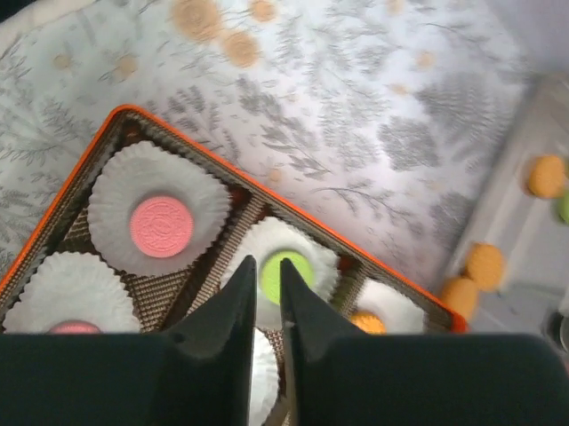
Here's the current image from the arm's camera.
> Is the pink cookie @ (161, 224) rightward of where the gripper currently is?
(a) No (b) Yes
a
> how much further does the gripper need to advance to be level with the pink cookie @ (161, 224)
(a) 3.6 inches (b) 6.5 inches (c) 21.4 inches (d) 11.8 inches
a
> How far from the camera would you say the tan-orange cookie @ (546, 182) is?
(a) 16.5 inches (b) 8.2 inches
a
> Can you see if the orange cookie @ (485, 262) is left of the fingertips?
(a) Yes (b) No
b
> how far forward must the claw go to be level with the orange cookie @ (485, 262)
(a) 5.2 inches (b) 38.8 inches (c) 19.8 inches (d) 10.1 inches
a
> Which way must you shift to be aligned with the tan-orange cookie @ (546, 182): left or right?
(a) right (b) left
a
